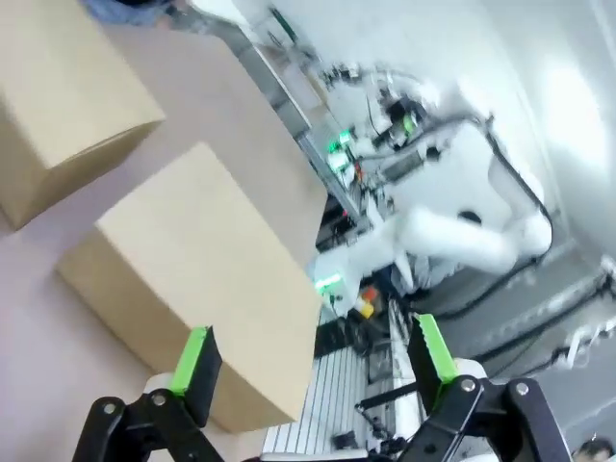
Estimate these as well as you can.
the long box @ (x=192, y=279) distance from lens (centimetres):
26.8
